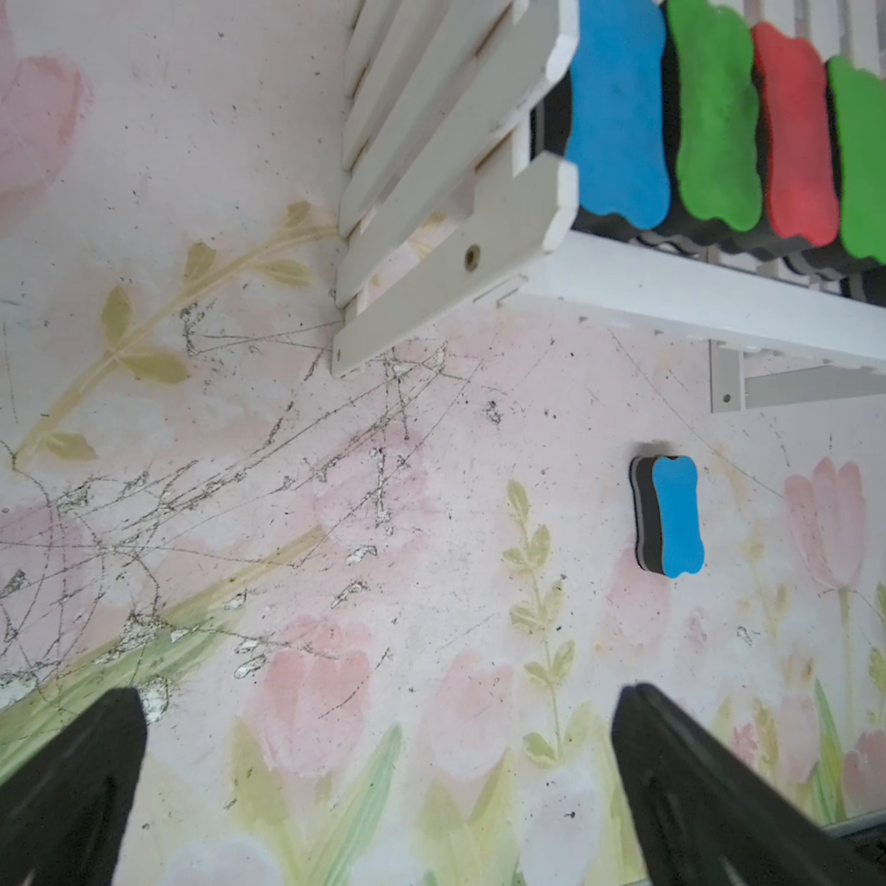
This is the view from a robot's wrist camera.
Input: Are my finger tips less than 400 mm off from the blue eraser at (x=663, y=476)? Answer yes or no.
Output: Yes.
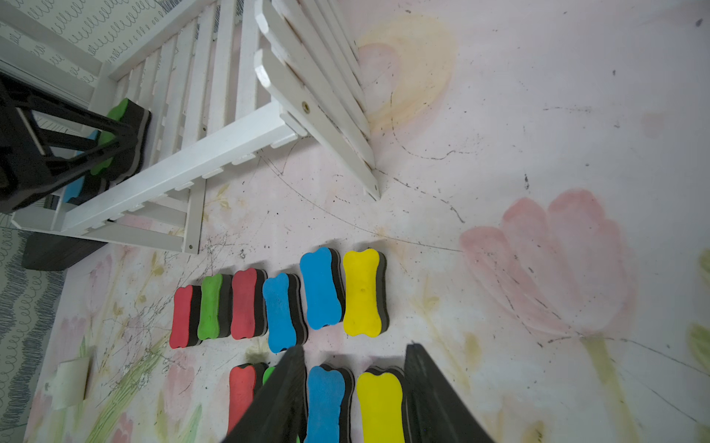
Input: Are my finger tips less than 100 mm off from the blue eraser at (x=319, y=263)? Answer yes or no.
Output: No.
